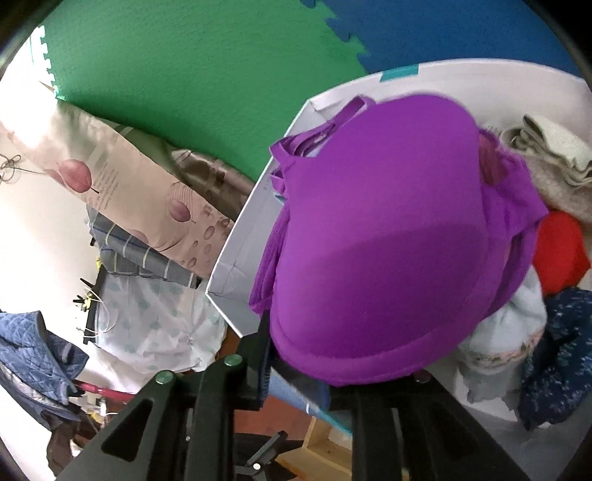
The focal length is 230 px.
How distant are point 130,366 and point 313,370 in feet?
4.403

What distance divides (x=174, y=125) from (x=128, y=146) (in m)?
0.148

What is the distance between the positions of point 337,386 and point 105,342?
1249 mm

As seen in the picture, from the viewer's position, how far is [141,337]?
93.3 centimetres

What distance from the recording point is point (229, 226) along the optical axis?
0.637 m

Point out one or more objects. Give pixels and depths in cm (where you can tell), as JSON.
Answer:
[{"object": "red garment", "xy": [558, 252]}, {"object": "dark blue patterned garment", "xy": [555, 351]}, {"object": "purple bra", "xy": [389, 252], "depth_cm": 5.6}]

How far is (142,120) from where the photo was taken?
49.5 centimetres

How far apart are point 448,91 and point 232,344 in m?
1.225

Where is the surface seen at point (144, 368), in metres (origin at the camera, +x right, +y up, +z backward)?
(-0.799, -0.607, -0.923)

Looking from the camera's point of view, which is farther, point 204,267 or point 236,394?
point 204,267

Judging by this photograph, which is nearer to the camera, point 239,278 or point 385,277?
point 385,277

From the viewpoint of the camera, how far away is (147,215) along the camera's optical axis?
562 mm

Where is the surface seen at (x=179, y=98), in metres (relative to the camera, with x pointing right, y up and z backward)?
(-0.275, 0.384, -0.404)

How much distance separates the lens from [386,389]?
2.42 inches

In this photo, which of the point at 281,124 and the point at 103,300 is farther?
the point at 103,300

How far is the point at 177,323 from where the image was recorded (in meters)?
1.040

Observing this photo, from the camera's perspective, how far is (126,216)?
0.528 m

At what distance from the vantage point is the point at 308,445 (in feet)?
1.023
